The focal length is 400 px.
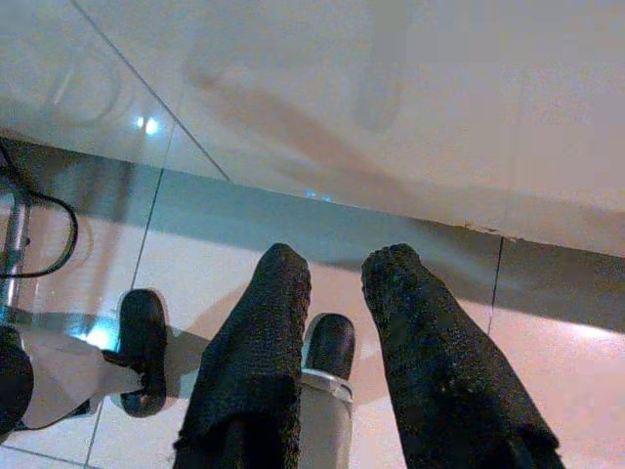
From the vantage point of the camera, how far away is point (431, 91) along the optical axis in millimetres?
207

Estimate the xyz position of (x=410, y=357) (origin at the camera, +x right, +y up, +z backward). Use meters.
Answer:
(0.018, -0.024, -0.072)

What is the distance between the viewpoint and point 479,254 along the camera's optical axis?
0.61 metres

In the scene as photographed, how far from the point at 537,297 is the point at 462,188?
378 millimetres

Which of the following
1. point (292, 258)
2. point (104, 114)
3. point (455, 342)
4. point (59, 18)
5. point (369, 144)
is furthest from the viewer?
point (104, 114)

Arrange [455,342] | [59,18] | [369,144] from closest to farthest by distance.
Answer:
[455,342] → [59,18] → [369,144]

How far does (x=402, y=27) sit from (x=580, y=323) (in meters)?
0.63

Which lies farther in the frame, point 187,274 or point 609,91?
point 187,274

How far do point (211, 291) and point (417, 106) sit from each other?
1.675 ft

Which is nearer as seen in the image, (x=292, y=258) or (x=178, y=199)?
(x=292, y=258)

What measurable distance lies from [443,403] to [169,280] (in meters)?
0.65

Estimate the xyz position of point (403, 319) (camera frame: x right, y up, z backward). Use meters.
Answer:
(0.018, -0.018, -0.077)

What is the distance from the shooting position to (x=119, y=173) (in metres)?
0.67

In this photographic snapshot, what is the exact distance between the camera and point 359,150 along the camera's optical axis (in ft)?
1.03

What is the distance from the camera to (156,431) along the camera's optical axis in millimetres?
629

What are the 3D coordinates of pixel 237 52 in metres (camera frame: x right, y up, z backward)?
(-0.042, 0.098, -0.215)

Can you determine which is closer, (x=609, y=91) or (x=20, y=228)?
(x=609, y=91)

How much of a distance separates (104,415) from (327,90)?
66.5cm

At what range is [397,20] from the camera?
16.3 centimetres

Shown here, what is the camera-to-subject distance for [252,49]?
0.21 metres

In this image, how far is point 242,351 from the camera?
63mm

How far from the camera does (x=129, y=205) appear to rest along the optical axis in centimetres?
66.0

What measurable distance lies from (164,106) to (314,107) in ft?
0.46
